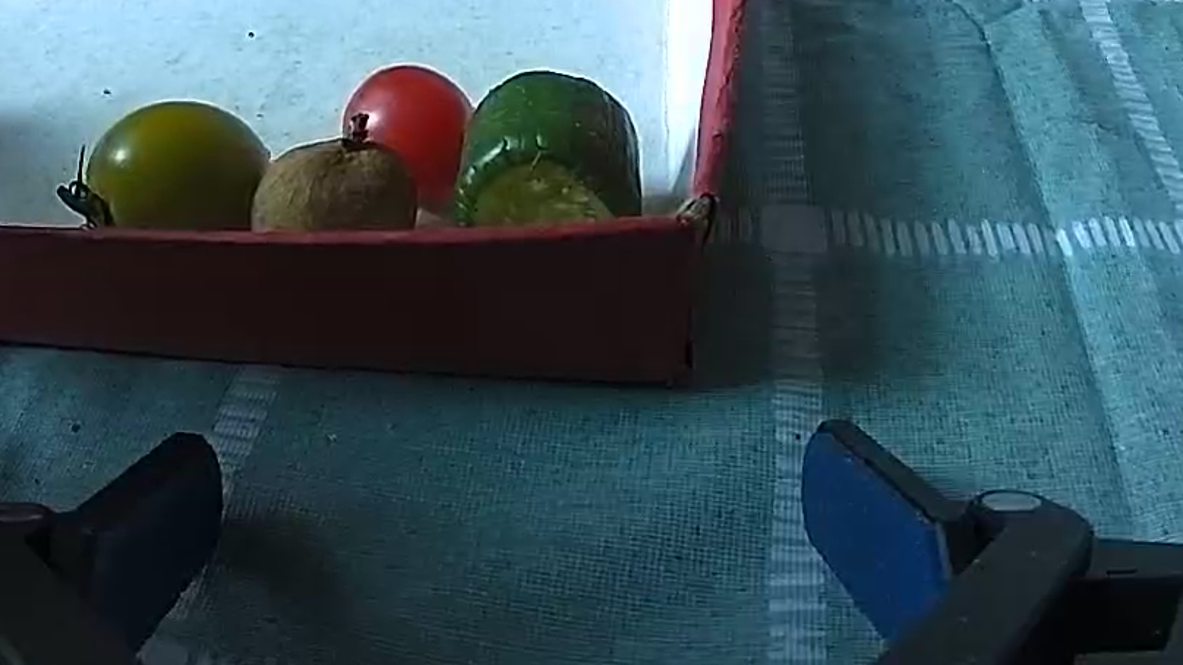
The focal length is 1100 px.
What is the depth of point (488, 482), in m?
0.16
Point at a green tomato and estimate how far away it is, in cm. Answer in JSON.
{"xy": [174, 166], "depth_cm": 18.7}
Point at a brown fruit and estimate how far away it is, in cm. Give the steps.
Pixel: (336, 188)
Edges: (265, 173), (407, 169)
Size in the image = sqrt((407 - 265)^2 + (173 - 169)^2) = 142 px
Real size ≈ 2.5 cm
Distance from the camera = focal length * real size / size in the image = 1100 * 2.5 / 142 = 19.4 cm
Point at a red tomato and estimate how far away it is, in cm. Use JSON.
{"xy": [409, 122], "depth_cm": 20.6}
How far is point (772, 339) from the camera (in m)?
0.18
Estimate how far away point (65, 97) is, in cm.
25.9
